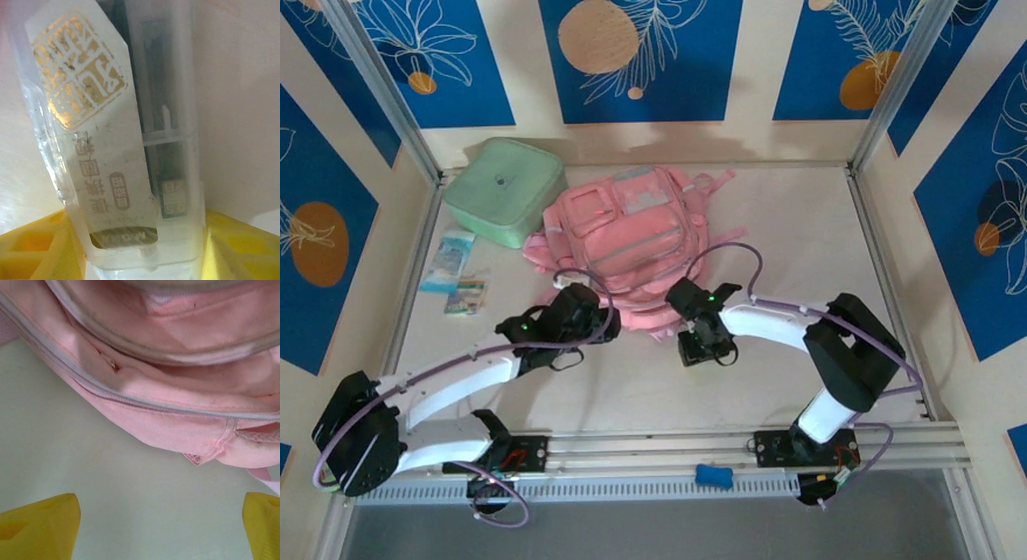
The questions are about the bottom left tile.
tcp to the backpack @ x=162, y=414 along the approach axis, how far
5.8 cm
